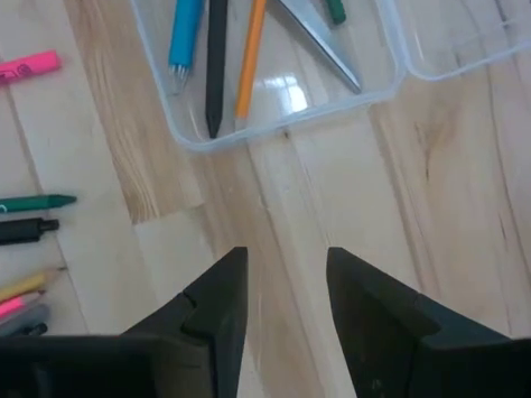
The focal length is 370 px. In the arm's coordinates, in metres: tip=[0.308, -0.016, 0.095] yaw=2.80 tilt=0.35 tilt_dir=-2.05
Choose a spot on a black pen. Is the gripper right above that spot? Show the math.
Black pen: at (5, 233)
Spot straight below the gripper: (263, 228)
Offset right in the image: about -0.147 m
Offset up in the image: about -0.001 m
Image right, in the arm's axes = (cos(yaw), sin(yaw)) = (cos(2.80), sin(2.80)) = (-0.942, 0.335)
Image up, in the arm's axes = (-sin(yaw), cos(yaw)) = (-0.335, -0.942)
Move = offset right * image right + offset up * image up = -0.147 * (-0.942, 0.335) + (-0.001) * (-0.335, -0.942) = (0.139, -0.048) m
Target = tip + move = (0.308, -0.016) + (0.139, -0.048) = (0.447, -0.064) m
Distance to move = sqrt(0.139^2 + (-0.048)^2) = 0.147 m
Lined up (within 0.02 m)? 0.147 >= 0.02, so no
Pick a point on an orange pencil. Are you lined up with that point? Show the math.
Orange pencil: at (259, 24)
Spot straight below the gripper: (263, 228)
Offset right in the image: about -0.003 m
Offset up in the image: about 0.120 m
Image right, in the arm's axes = (cos(yaw), sin(yaw)) = (cos(2.80), sin(2.80)) = (-0.942, 0.335)
Image up, in the arm's axes = (-sin(yaw), cos(yaw)) = (-0.335, -0.942)
Move = offset right * image right + offset up * image up = -0.003 * (-0.942, 0.335) + 0.120 * (-0.335, -0.942) = (-0.037, -0.114) m
Target = tip + move = (0.308, -0.016) + (-0.037, -0.114) = (0.271, -0.130) m
Distance to move = sqrt((-0.037)^2 + (-0.114)^2) = 0.120 m
Lined up (within 0.02 m)? 0.120 >= 0.02, so no
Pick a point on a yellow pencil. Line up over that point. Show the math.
Yellow pencil: at (35, 281)
Spot straight below the gripper: (263, 228)
Offset right in the image: about -0.133 m
Offset up in the image: about -0.030 m
Image right, in the arm's axes = (cos(yaw), sin(yaw)) = (cos(2.80), sin(2.80)) = (-0.942, 0.335)
Image up, in the arm's axes = (-sin(yaw), cos(yaw)) = (-0.335, -0.942)
Move = offset right * image right + offset up * image up = -0.133 * (-0.942, 0.335) + (-0.030) * (-0.335, -0.942) = (0.135, -0.016) m
Target = tip + move = (0.308, -0.016) + (0.135, -0.016) = (0.443, -0.032) m
Distance to move = sqrt(0.135^2 + (-0.016)^2) = 0.136 m
Lined up before moving (within 0.02 m)? 0.136 >= 0.02, so no
